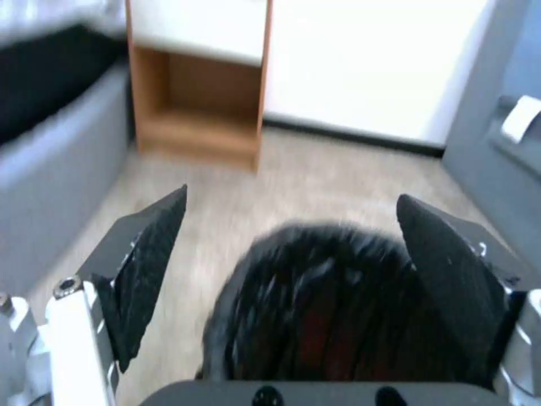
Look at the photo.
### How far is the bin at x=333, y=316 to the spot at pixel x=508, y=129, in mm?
878 millimeters

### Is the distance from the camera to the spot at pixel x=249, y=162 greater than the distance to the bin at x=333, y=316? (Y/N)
Y

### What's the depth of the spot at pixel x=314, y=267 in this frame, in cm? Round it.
32 centimeters

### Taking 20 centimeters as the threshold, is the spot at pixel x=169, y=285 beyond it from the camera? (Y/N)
Y

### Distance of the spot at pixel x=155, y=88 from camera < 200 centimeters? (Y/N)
Y

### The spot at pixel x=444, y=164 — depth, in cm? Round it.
119 centimeters

